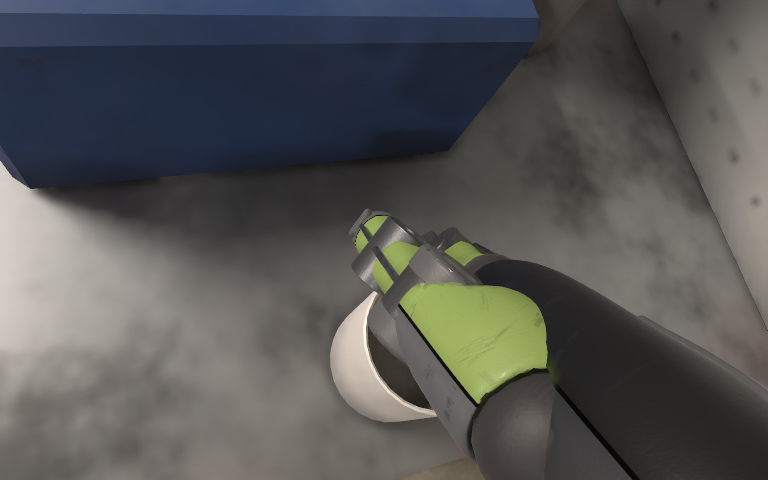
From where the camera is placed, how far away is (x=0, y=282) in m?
0.274

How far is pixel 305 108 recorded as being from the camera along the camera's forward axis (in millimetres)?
280

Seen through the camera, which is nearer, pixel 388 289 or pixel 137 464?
pixel 388 289

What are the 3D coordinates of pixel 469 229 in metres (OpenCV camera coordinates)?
(0.059, -0.007, 0.369)

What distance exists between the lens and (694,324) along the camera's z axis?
1.303 ft

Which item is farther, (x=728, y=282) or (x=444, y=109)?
(x=728, y=282)

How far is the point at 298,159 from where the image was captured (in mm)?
332

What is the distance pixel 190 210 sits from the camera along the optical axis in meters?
0.316

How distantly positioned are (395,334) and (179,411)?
207mm

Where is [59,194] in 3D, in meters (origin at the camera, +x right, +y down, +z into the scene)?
(-0.181, -0.025, 0.298)

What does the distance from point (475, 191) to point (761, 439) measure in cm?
32.6

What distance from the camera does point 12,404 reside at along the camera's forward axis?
0.258 m

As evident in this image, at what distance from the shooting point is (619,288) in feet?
1.275

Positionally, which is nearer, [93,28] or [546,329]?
[546,329]

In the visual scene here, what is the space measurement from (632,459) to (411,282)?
61 millimetres

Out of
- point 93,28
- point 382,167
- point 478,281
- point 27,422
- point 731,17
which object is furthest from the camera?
point 731,17

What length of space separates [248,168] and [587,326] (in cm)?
27.1

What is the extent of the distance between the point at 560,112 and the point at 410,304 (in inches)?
14.49

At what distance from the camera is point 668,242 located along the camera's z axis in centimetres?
41.8

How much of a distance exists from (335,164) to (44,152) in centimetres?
16.4

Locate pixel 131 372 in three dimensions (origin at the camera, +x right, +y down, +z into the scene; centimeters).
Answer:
(-13.1, 6.9, 27.8)

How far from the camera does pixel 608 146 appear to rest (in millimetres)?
436

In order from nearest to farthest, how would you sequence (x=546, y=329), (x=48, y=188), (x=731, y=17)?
(x=546, y=329) → (x=48, y=188) → (x=731, y=17)
